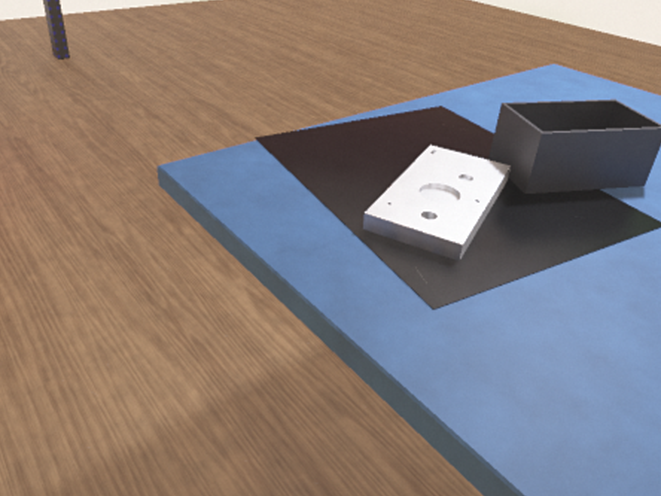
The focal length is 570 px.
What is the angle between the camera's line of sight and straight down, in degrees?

55 degrees

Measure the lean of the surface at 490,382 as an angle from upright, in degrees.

90 degrees

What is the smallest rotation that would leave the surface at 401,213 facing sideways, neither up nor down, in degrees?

90 degrees

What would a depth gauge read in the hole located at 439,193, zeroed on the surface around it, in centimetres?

0.6 cm

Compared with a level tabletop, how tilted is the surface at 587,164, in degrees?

90 degrees

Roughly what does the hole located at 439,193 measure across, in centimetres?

4.4 cm

